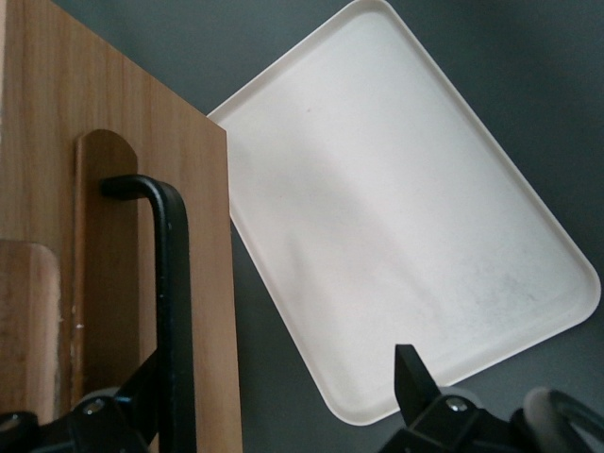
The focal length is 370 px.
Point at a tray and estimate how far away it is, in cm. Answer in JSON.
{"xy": [391, 226], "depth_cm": 36.9}
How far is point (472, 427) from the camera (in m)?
0.09
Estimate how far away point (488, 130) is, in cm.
34.7
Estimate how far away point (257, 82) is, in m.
0.42
